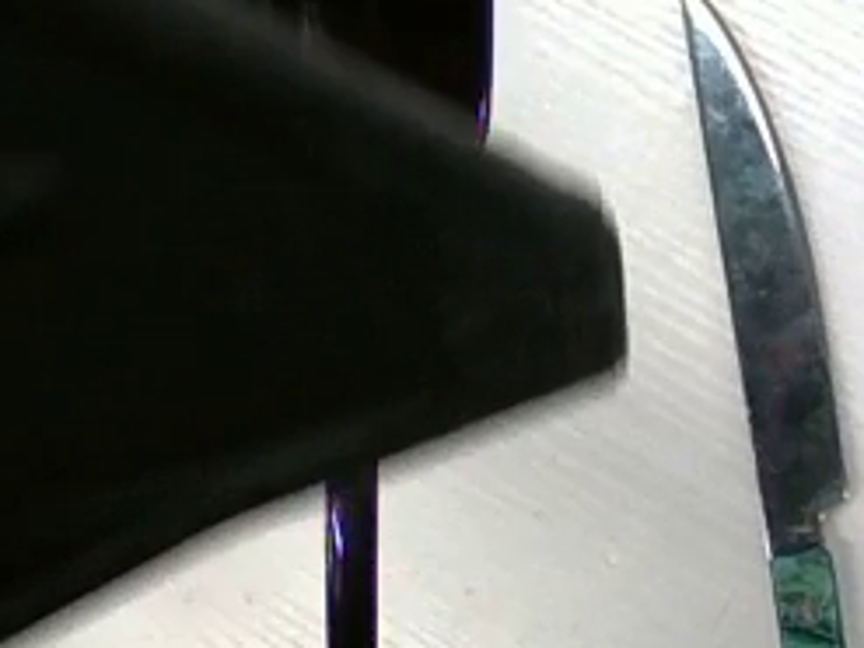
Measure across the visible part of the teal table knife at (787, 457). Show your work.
Physical size ≈ 1.7 cm
Opposite edges: (755, 463), (842, 449)
Size in the image = √((842 − 755)² + (463 − 449)²) = 88 px
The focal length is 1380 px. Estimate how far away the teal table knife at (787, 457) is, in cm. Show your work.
Distance = focal length × physical size / size in the image = 1380 × 1.7 / 88 = 26.7 cm
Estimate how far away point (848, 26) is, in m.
0.27
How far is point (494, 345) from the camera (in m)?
0.08
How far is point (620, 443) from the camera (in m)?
0.30
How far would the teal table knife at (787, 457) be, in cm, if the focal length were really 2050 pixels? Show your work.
Distance = focal length × physical size / size in the image = 2050 × 1.7 / 88 = 39.6 cm
